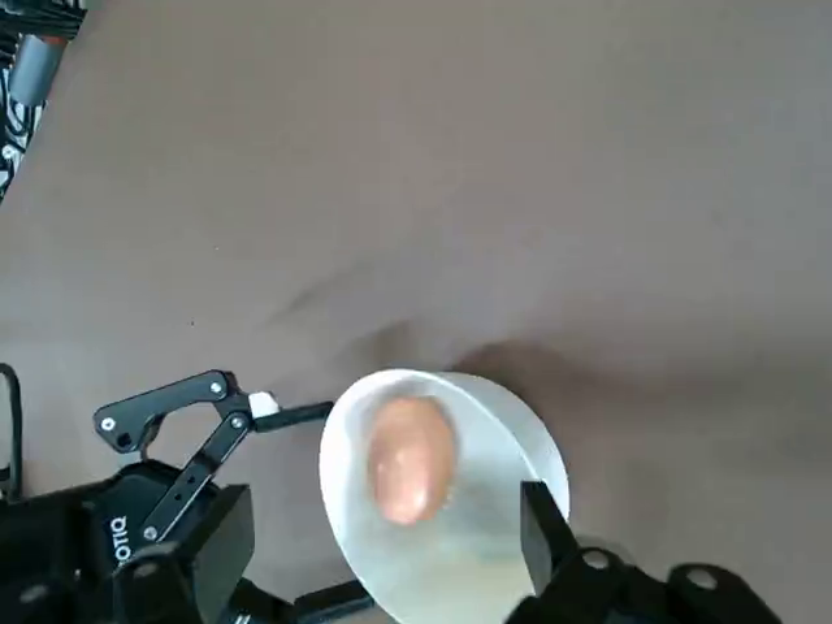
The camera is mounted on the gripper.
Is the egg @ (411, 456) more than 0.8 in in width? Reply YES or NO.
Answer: YES
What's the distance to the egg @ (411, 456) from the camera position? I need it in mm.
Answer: 209 mm
